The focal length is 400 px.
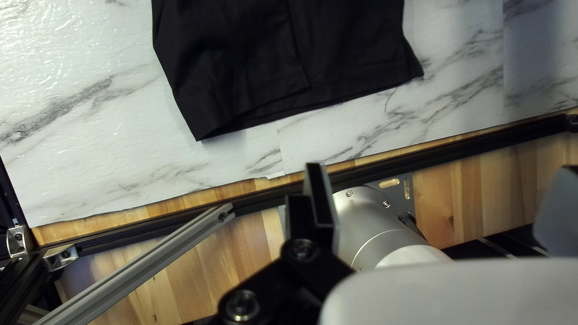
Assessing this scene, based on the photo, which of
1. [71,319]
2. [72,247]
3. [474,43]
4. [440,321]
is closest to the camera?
[440,321]

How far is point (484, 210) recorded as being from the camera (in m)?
0.597

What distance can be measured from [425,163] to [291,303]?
47.1cm

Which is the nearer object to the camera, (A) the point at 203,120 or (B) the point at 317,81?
(A) the point at 203,120

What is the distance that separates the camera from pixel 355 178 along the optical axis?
0.521m

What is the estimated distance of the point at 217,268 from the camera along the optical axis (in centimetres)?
52.1

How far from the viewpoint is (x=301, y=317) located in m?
0.105

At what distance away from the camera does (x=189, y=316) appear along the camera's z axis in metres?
0.529

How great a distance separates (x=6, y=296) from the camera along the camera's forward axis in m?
0.361

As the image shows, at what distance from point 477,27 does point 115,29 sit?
42.9cm

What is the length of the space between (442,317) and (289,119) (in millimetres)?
425

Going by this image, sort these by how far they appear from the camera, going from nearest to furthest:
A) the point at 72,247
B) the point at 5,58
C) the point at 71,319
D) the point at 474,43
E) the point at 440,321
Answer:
the point at 440,321, the point at 71,319, the point at 5,58, the point at 72,247, the point at 474,43

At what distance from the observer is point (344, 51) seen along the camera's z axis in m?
0.481

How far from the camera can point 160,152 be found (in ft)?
1.511

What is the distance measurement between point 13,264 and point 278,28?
39.5cm

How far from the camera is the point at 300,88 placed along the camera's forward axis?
0.477 metres

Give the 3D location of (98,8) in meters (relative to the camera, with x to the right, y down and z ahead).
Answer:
(-0.198, -0.160, 0.410)

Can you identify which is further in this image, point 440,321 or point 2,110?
point 2,110

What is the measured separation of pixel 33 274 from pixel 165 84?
0.805 ft

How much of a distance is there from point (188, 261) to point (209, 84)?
0.750 ft

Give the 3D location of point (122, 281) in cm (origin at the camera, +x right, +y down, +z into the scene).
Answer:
(-15.1, 10.9, 35.4)

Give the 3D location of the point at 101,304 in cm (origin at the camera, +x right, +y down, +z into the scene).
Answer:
(-16.4, 12.4, 33.8)

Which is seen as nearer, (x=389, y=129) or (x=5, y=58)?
(x=5, y=58)
